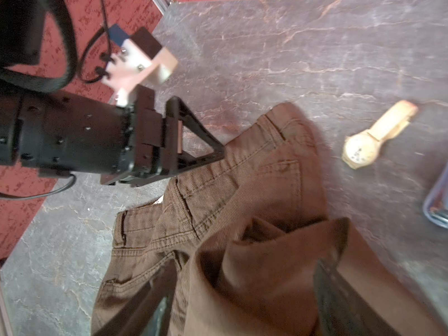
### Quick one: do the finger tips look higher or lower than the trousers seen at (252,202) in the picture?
lower

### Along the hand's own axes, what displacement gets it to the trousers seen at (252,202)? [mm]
11 to the right, 20 down and 78 forward

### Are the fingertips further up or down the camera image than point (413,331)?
up

